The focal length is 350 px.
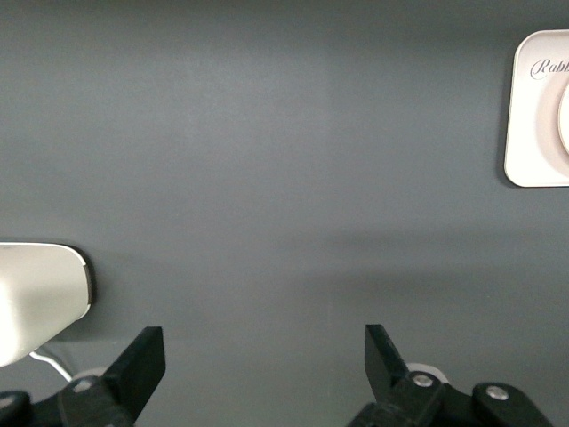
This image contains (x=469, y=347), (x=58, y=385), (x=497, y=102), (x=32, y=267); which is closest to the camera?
(x=32, y=267)

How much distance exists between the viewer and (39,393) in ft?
2.080

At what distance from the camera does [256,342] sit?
1.962 feet

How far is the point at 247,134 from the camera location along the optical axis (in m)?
0.535

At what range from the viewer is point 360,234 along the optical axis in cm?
55.6

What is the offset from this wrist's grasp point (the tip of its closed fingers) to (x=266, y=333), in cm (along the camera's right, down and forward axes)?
(-2.6, 13.8, 43.0)

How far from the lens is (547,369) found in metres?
0.583

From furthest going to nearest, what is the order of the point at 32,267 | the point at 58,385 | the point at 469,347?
the point at 58,385
the point at 469,347
the point at 32,267

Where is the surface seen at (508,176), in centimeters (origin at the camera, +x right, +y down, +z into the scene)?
(34.1, -6.3, 52.6)

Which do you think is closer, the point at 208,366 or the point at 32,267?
the point at 32,267

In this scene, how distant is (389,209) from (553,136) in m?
0.264

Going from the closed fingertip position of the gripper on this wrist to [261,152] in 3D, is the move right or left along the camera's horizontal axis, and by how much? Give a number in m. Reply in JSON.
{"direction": "left", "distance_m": 0.029}

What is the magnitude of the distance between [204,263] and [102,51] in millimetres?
365

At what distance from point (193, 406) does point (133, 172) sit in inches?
17.00

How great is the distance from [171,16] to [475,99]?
1.543ft

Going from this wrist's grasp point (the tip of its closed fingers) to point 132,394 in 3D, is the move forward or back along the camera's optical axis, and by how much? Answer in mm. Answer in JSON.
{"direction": "back", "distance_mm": 42}

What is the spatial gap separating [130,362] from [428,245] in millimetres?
519

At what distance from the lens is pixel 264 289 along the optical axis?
580 mm

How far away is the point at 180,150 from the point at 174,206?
3.58 inches

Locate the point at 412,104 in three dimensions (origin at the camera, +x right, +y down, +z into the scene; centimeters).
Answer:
(18.8, -17.0, 51.7)

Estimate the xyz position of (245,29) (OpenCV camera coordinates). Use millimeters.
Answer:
(-61, -278, 508)

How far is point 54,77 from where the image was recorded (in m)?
0.530

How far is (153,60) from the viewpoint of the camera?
52.0 centimetres

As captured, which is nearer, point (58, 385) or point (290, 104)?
point (290, 104)

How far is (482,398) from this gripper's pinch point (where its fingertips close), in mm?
95

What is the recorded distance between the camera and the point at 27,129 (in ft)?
1.794

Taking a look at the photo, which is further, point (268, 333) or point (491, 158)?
point (268, 333)
